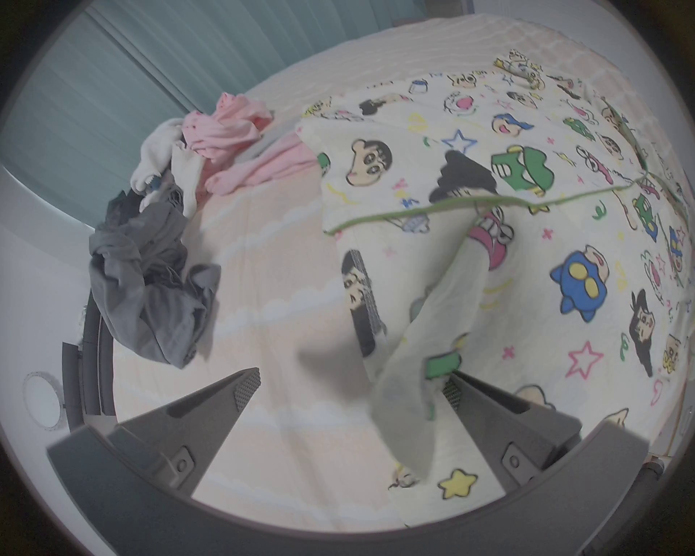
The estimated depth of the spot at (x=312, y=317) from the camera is 12.5 centimeters.
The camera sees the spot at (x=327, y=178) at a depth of 15.3 centimeters.
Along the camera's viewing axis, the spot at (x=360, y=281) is 11.9 centimeters out.
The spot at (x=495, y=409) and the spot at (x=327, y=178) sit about 18.3 centimeters from each other.
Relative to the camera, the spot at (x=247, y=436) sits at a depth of 11.2 centimeters.
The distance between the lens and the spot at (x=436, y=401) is 8.3 centimeters.
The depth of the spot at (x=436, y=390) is 8.4 centimeters.
